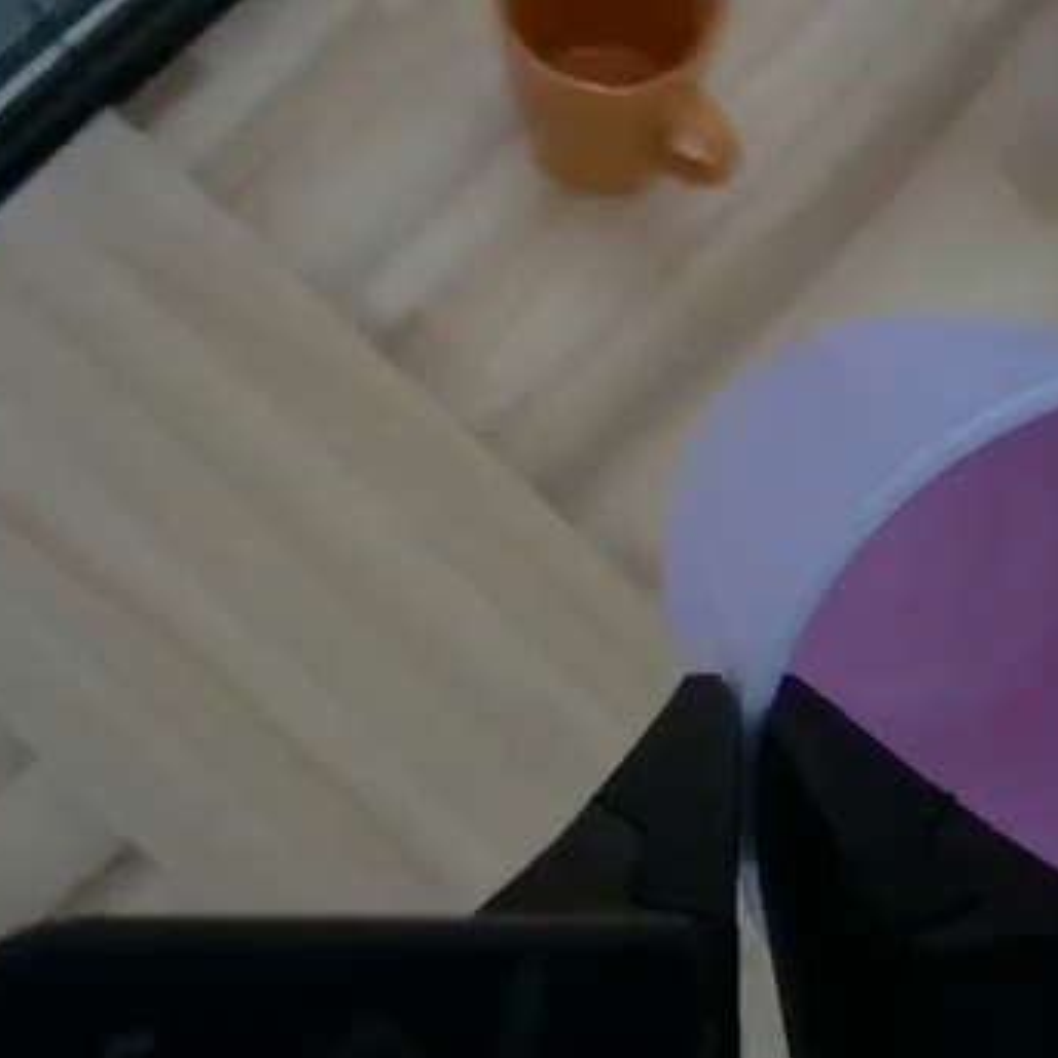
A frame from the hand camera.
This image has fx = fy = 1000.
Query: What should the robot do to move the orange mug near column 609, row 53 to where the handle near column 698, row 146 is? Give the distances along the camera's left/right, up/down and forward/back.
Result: Right: 0.035 m, then down: 0.059 m, then back: 0.048 m
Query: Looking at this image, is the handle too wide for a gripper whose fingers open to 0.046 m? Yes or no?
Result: No
